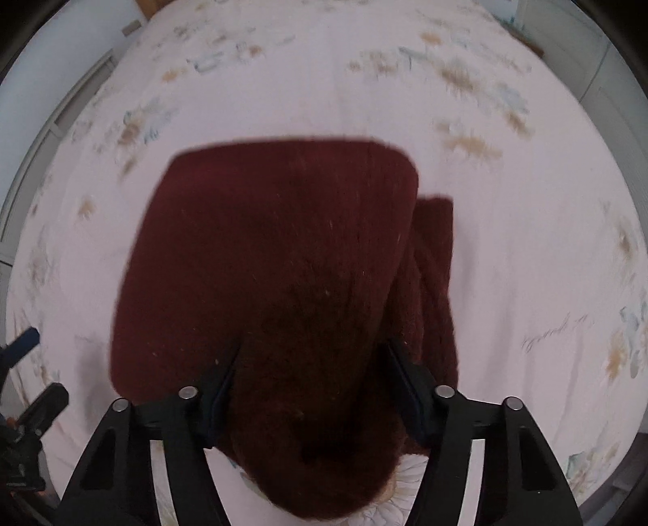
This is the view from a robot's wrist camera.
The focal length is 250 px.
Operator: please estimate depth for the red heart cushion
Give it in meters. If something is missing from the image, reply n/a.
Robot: n/a
Operator: How far is the surface at (x=211, y=177) located from the surface at (x=148, y=311) (meters)?
Robot: Roughly 0.105 m.
Operator: Measure the straight-line distance from the surface at (x=383, y=191) to the surface at (x=199, y=319). Give it in meters.
Robot: About 0.128 m apart.
